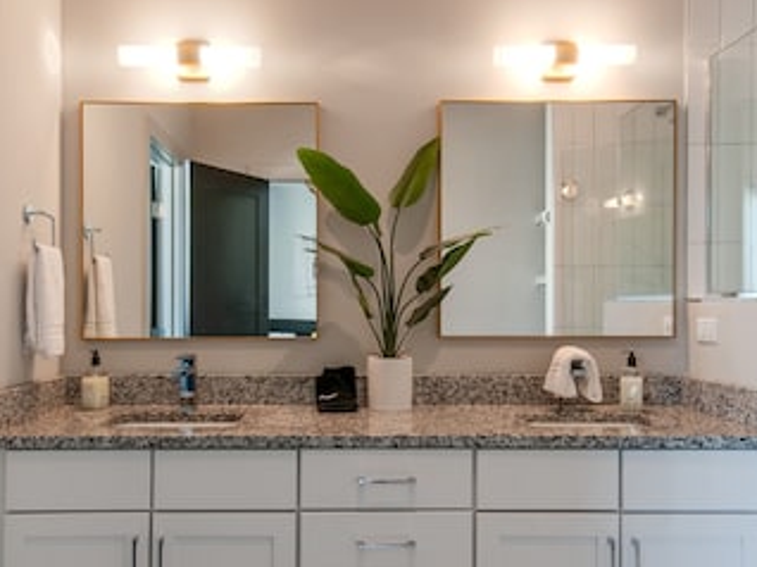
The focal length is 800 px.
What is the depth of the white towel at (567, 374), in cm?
237.1
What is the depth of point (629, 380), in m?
2.471
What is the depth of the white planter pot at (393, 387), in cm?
238.9
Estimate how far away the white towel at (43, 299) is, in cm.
218.2
